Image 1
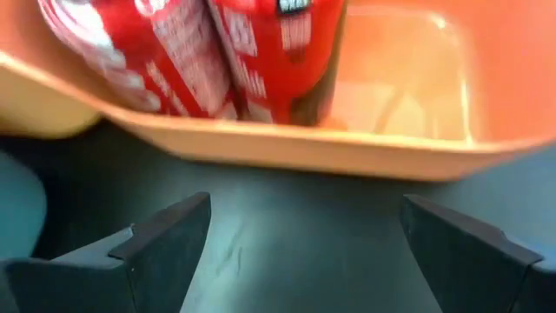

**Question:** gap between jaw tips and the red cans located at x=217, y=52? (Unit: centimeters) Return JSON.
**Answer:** {"value_cm": 9.4}

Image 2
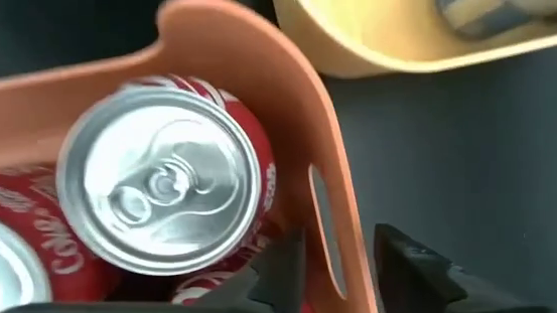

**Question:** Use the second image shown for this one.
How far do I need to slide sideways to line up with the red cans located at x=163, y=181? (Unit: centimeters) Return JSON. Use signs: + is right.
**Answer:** {"right_cm": -5.4}

